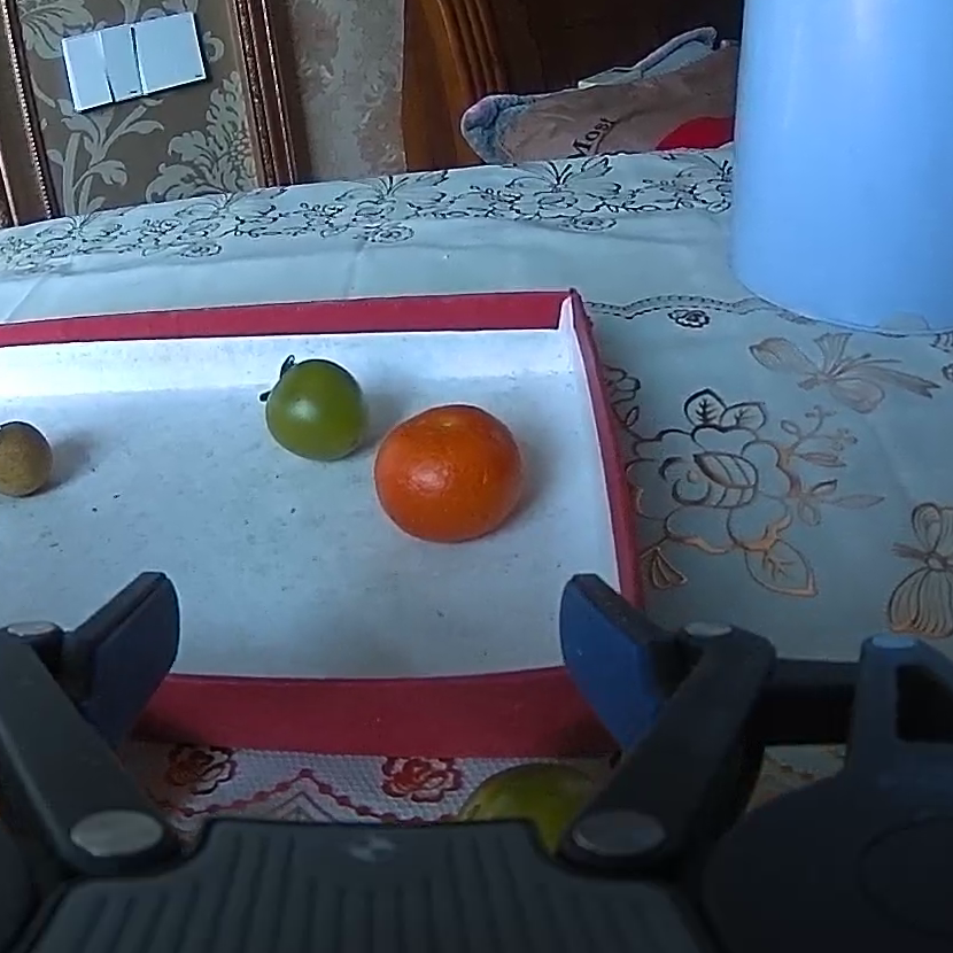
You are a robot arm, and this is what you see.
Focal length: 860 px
Query: If the light blue electric kettle were pushed directly away from the centre of the photo, which way would it move in the image, right or left?
A) left
B) right
Result: B) right
Query: Suppose the wrist-camera picture is spun 180 degrees. Of the light blue electric kettle or the orange seen at (448, 467), which ends up closer to the image's top?
A) the orange
B) the light blue electric kettle
Result: A) the orange
Query: Seen from the camera, does reaching the orange seen at (448, 467) from its left put the hand between the light blue electric kettle and the orange seen at (448, 467)?
A) no
B) yes
Result: A) no
Query: In an unaltered print of this photo, which half, left or right, should you tell a friend to check for the green tomato-like fruit seen at (314, 405)?
A) left
B) right
Result: A) left
